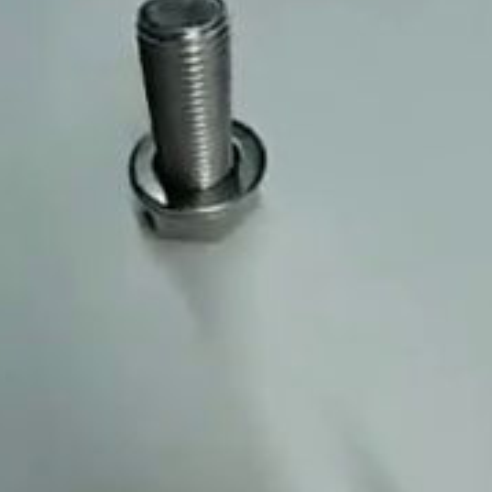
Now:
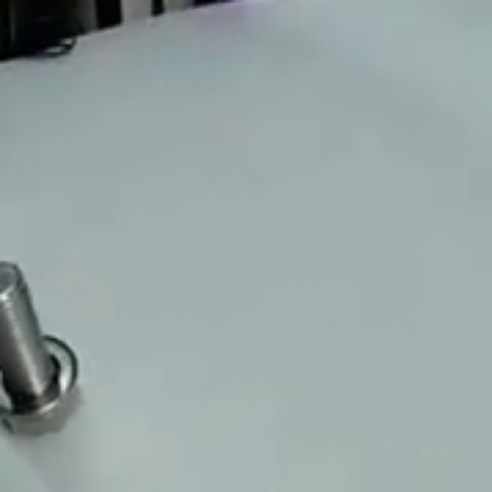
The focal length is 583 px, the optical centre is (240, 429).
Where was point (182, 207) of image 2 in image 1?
[403, 17]
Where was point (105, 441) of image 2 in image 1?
[285, 270]
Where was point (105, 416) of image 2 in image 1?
[288, 238]
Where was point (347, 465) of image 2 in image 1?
out of view
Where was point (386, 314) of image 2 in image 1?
out of view
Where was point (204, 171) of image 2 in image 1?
out of view
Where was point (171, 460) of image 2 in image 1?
[371, 315]
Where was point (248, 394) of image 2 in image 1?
[478, 254]
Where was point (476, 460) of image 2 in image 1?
out of view
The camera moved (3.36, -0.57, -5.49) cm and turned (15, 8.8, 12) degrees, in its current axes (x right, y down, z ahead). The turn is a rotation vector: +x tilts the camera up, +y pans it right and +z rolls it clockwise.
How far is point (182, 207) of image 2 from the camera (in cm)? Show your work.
Same point in image 1: (403, 17)
Lens distortion: too large to triangulate
Estimated depth ≈ 28.8 cm
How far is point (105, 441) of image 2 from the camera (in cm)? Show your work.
Same point in image 1: (285, 270)
Lens distortion: small
Corrected for the turn = (285, 270) rotated by (-15, -8.8, -12) degrees = (178, 429)
Shift in x = 178 − 105 = 73 px
Pixels from centre = 178 − 240 = -62 px
Depth = (focal length × move right − pixels from centre × move ahead) ÷ shift = (583 × 3.36 − (-62) × (-5.49)) ÷ 73 = (1958.88 − 340.38) ÷ 73 = 1618.5 ÷ 73 = 22.2 cm
